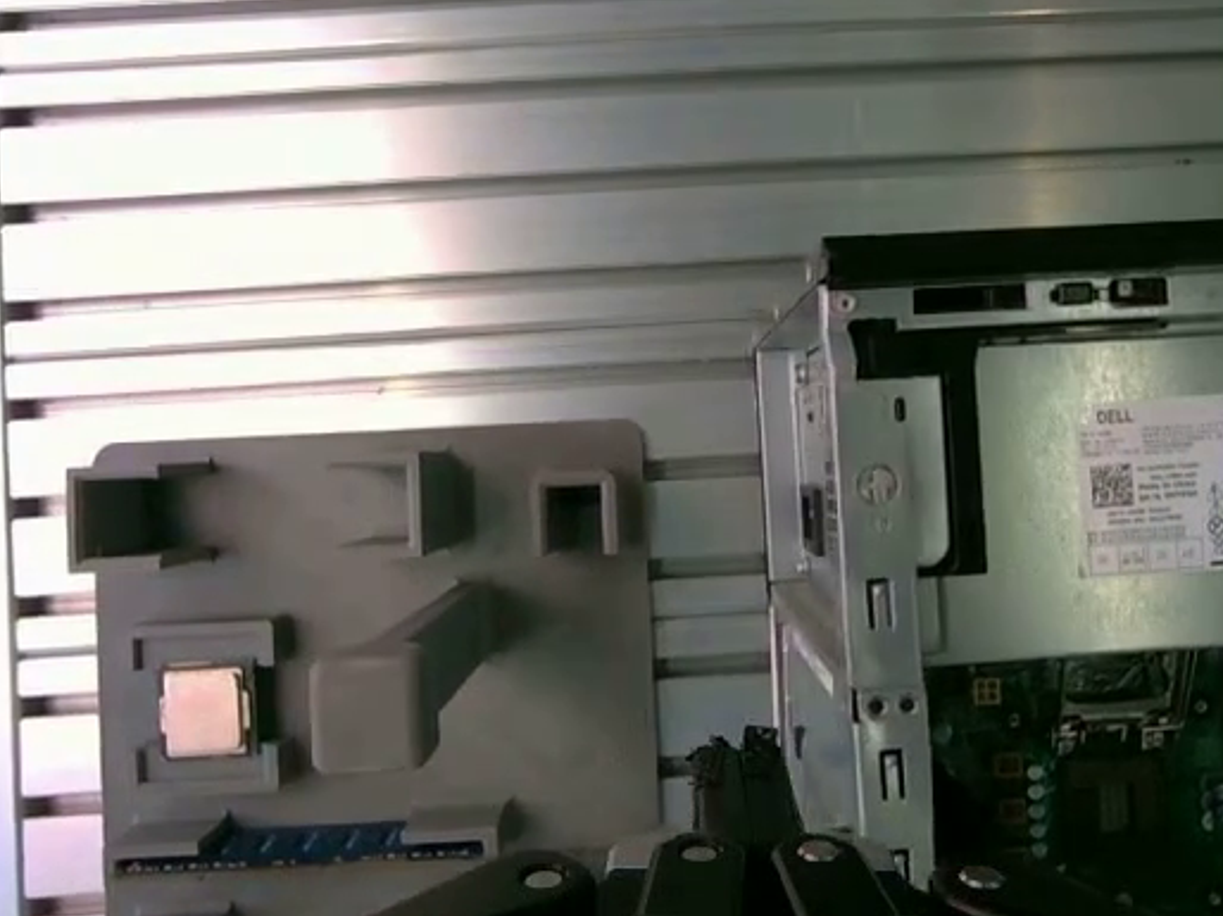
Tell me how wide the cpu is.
3.4 cm
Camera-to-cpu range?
35.7 cm
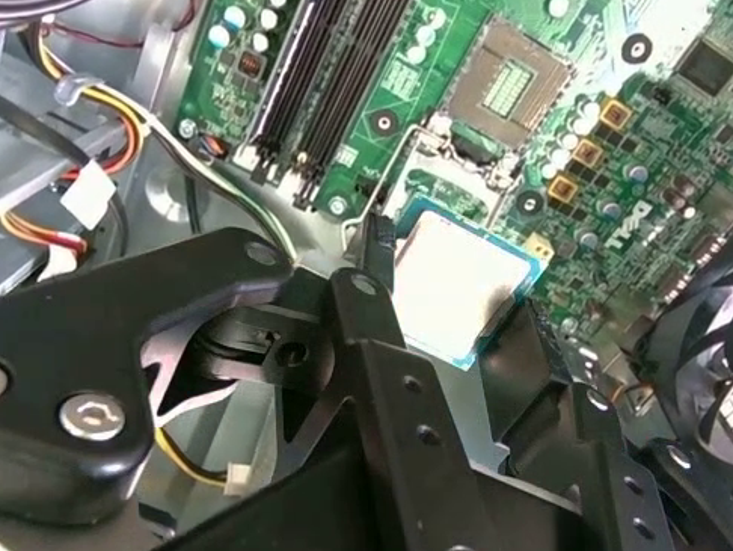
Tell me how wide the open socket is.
3.8 cm
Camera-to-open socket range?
24.1 cm
